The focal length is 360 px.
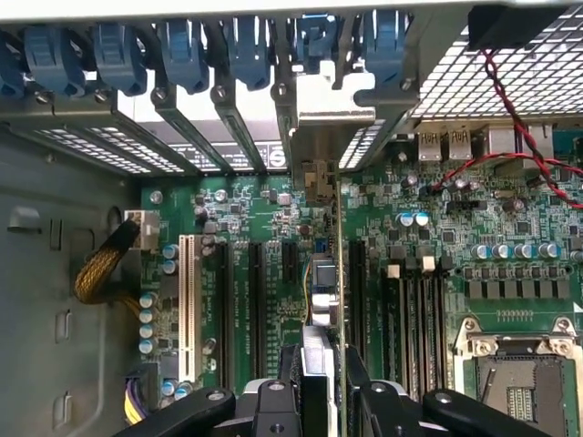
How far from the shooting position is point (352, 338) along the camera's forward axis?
0.217 meters

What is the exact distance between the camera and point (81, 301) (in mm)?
168

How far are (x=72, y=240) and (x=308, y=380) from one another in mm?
135

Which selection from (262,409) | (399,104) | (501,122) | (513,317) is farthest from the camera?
(513,317)

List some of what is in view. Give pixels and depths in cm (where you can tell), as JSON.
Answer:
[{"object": "gpu", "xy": [339, 272]}, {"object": "motherboard", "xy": [272, 209], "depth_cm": 22.7}, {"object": "red-and-black wire", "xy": [522, 126]}, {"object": "CPU socket", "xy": [516, 373], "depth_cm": 21.2}]

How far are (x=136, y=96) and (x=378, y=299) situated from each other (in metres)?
0.171

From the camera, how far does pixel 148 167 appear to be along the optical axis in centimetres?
20.4

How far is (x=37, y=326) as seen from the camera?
0.150 meters

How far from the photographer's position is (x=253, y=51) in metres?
0.105

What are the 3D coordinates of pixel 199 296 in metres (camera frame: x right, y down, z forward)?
(-0.056, 0.045, 0.220)

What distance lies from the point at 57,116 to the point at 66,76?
18 millimetres

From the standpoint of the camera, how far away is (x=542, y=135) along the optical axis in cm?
19.4

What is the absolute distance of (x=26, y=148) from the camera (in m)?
0.145

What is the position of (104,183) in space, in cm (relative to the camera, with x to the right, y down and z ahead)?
(-10.6, -2.2, 20.3)

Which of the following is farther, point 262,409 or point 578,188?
point 578,188

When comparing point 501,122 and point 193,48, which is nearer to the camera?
point 193,48

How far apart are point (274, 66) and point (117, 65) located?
48 mm

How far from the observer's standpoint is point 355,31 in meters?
0.110
